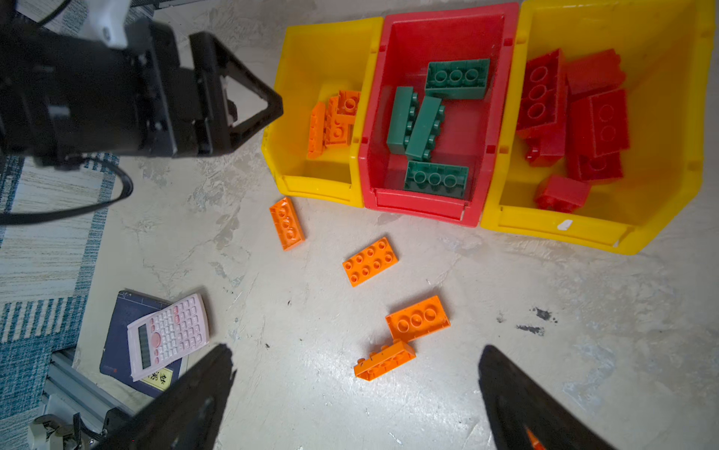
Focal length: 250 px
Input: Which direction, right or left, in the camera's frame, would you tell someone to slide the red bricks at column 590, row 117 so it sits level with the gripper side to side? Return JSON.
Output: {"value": "left"}
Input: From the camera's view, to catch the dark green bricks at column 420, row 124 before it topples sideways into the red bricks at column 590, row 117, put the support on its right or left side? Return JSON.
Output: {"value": "right"}
